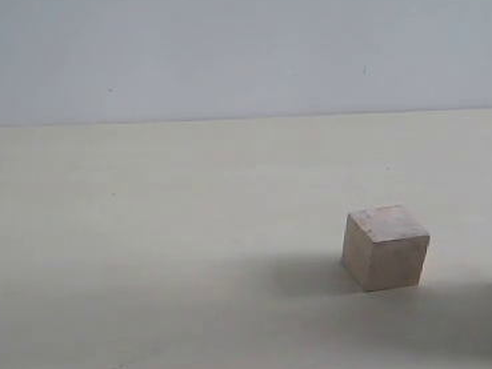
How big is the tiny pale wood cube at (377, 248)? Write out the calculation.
Actual span: about 5.5 cm
Opposite edges: (343, 253), (428, 242)
Span in the image = sqrt((428 - 343)^2 + (253 - 242)^2) = 86 px
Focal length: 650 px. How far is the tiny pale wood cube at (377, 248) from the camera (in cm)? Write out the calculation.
Depth = focal length * actual span / span in the image = 650 * 5.5 / 86 = 41.6 cm
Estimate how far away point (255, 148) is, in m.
0.616
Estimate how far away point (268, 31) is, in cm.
62.2
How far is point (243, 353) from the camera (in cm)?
38.8
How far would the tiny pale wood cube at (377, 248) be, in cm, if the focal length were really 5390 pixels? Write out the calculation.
Depth = focal length * actual span / span in the image = 5390 * 5.5 / 86 = 344.7 cm
